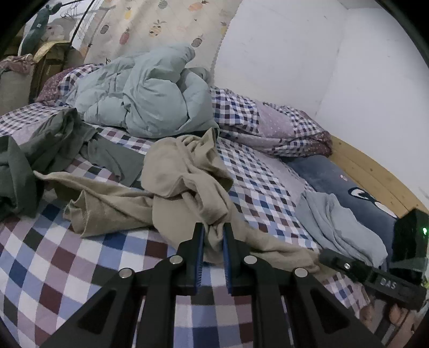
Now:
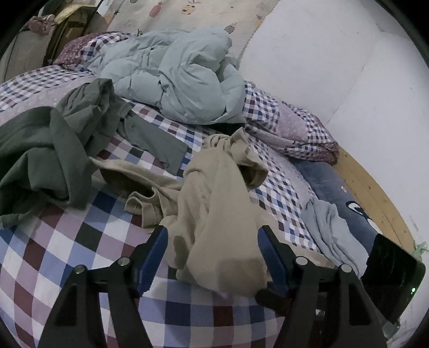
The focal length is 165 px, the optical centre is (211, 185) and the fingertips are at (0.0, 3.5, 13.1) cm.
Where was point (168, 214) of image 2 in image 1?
[93, 215]
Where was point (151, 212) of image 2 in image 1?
[79, 217]
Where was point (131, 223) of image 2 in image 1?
[68, 229]
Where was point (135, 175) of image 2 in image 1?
[71, 183]
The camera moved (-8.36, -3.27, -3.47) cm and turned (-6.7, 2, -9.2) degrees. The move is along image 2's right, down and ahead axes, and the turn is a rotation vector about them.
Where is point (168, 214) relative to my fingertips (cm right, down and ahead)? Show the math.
In image 1: (93, 215)
Lens distortion: too large to triangulate
Estimated depth ≈ 16.6 cm
Right of the camera = (x - centre x) · depth / focal length = (168 - 211) · 16.6 / 165 = -4.3 cm
Down from the camera = (y - centre y) · depth / focal length = (214 - 185) · 16.6 / 165 = 2.9 cm
From the fingertips = (right, down, depth) - fingertips = (-4.3, 2.9, 16.6) - (0.0, 3.5, 13.1) = (-4.3, -0.6, 3.5) cm
Between the fingers? no
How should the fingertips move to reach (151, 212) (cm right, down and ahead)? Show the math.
In image 1: (79, 217)
Lens distortion: too large to triangulate
Estimated depth ≈ 16.3 cm
Right of the camera ≈ -6.3 cm
Down from the camera ≈ 2.8 cm
From the fingertips = (right, down, depth) - fingertips = (-6.3, 2.8, 16.3) - (0.0, 3.5, 13.1) = (-6.3, -0.7, 3.2) cm
Between the fingers? no
